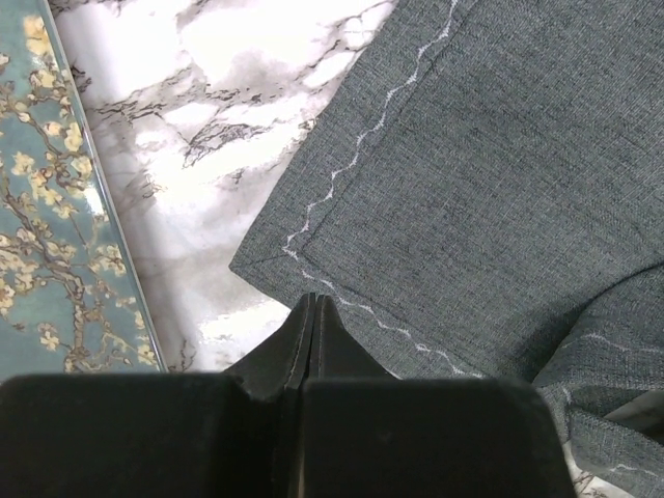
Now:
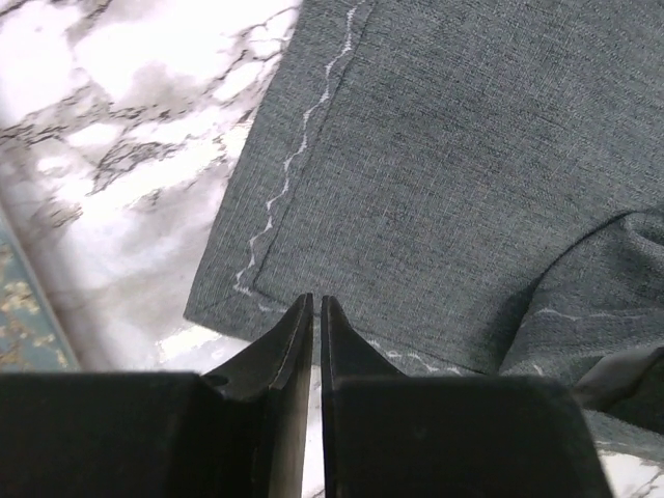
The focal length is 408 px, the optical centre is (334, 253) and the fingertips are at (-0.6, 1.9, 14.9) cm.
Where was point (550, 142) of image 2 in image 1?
[628, 165]
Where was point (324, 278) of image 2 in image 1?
[371, 258]
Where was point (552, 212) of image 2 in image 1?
[614, 238]
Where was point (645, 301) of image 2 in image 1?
out of view
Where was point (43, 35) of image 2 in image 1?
[155, 19]
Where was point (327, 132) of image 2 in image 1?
[406, 114]
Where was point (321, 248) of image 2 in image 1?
[375, 228]
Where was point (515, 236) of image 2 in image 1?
[569, 254]
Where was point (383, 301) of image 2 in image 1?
[423, 292]
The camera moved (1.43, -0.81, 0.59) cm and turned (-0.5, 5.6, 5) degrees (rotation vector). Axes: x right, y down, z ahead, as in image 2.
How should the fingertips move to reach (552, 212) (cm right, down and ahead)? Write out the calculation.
In image 1: (614, 238)
Lens distortion: too large to triangulate
Estimated depth ≈ 19.6 cm
Right of the camera = (x - centre x) × depth / focal length = (552 - 334) × 19.6 / 408 = 10.5 cm
Down from the camera = (y - centre y) × depth / focal length = (212 - 253) × 19.6 / 408 = -2.0 cm
From the fingertips = (right, down, depth) - fingertips = (10.5, -2.0, 19.6) - (-0.6, 1.9, 14.9) = (11.1, -3.9, 4.7) cm
Between the fingers? no
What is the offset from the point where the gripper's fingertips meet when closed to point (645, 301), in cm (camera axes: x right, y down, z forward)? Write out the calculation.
In image 1: out of view, so can't triangulate
Estimated depth ≈ 18.6 cm
Right of the camera ≈ 14.4 cm
Down from the camera ≈ 2.2 cm
From the fingertips = (right, down, depth) - fingertips = (14.4, 2.2, 18.6) - (-0.6, 1.9, 14.9) = (15.0, 0.3, 3.7) cm
Between the fingers? no
